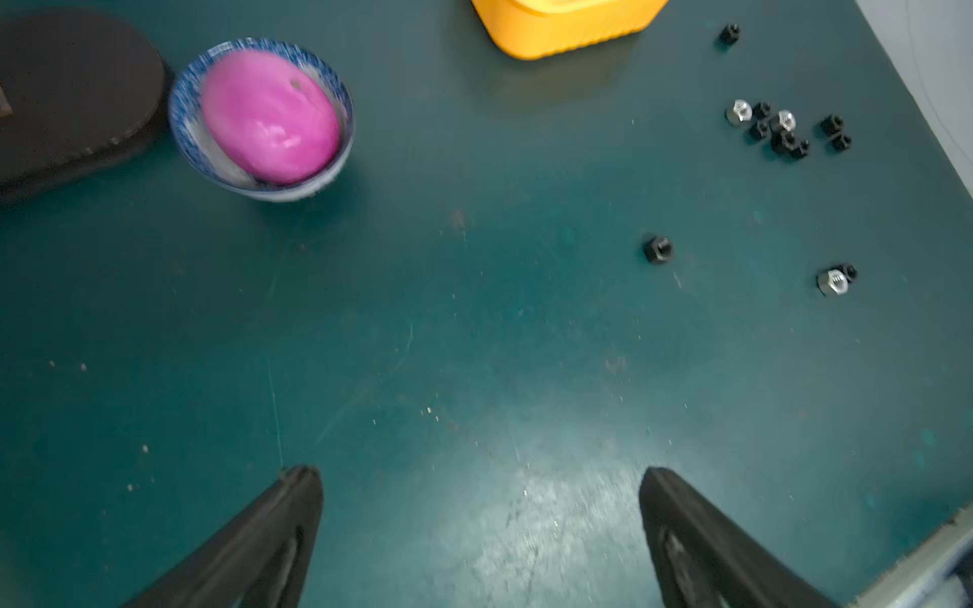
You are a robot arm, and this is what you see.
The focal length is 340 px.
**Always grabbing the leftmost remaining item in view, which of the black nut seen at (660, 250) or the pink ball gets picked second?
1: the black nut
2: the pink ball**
1

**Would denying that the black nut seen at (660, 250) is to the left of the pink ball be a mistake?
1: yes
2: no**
2

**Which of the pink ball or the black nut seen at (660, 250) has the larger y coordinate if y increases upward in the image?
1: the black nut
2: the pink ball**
2

